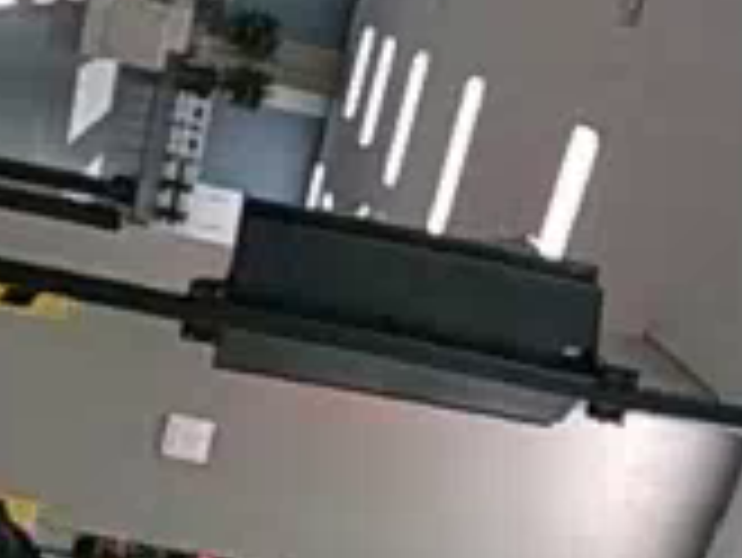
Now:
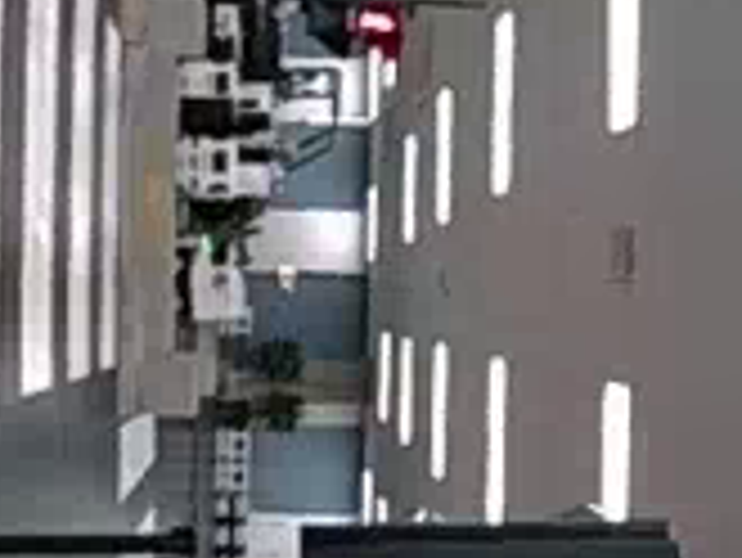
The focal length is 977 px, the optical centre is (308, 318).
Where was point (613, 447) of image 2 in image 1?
[567, 191]
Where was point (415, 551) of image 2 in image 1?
[351, 244]
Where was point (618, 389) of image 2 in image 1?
[586, 135]
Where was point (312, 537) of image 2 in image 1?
[252, 209]
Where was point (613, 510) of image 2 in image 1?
[550, 248]
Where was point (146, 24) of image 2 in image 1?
out of view
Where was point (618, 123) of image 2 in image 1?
out of view
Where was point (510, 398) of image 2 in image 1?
[478, 120]
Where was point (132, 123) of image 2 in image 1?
out of view
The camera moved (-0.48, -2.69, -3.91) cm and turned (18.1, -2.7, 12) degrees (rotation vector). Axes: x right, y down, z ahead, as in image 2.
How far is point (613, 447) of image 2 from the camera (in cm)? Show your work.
Match in image 1: (567, 191)
Lens distortion: small
Corrected for the turn = (567, 191) rotated by (-18.1, 2.7, -12) degrees = (617, 443)
Parallax in x = 617 - 613 = 4 px, too small to triangulate
Depth ≈ 428.9 cm
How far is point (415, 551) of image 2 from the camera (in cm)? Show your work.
Match in image 1: (351, 244)
Lens distortion: small
Corrected for the turn = (351, 244) rotated by (-18.1, 2.7, -12) degrees = (415, 543)
Parallax in y = 543 - 551 = -8 px, too small to triangulate
Depth ≈ 173.6 cm
